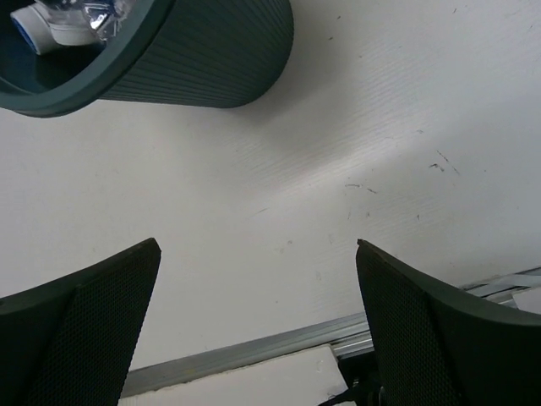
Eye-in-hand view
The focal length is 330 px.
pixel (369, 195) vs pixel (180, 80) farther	Pixel (369, 195).
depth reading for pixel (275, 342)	435 millimeters.
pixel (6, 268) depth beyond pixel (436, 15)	298 millimeters.
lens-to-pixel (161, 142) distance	452 millimeters.
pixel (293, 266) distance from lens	410 millimeters.
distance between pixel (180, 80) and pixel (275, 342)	341 millimeters.
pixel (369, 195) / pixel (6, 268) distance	670 millimeters.
